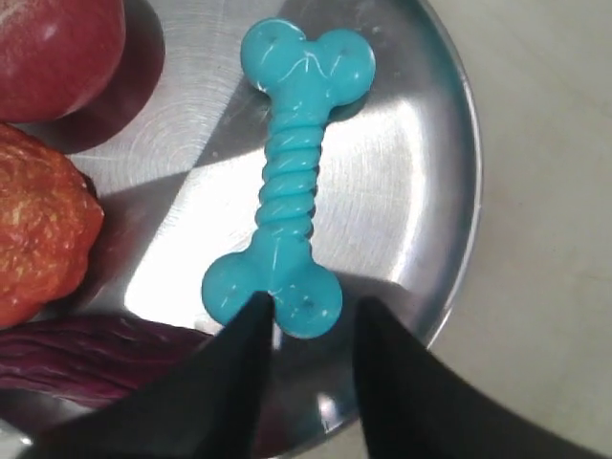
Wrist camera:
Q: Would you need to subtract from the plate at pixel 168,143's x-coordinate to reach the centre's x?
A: no
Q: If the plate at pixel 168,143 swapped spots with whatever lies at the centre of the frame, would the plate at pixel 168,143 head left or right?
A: right
